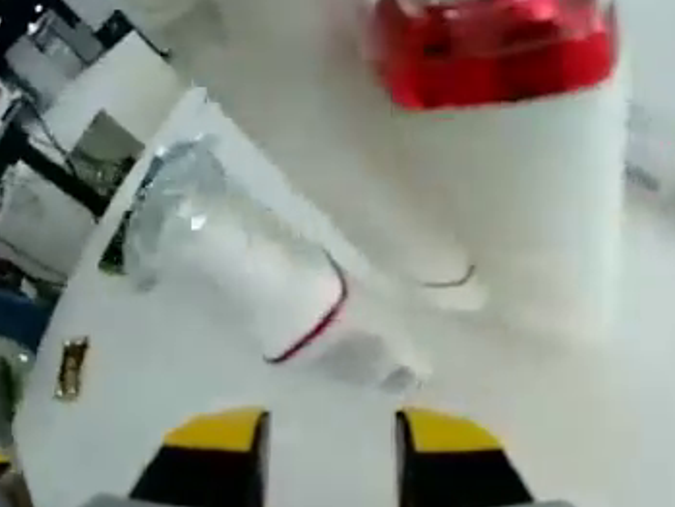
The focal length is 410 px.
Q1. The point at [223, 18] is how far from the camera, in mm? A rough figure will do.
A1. 61 mm

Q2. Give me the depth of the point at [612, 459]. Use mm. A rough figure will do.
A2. 102 mm

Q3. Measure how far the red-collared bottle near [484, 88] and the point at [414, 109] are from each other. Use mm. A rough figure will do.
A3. 14 mm

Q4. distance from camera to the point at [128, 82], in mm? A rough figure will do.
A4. 1652 mm

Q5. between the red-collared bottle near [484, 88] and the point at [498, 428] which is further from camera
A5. the point at [498, 428]

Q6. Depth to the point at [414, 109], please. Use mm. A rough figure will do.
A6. 59 mm

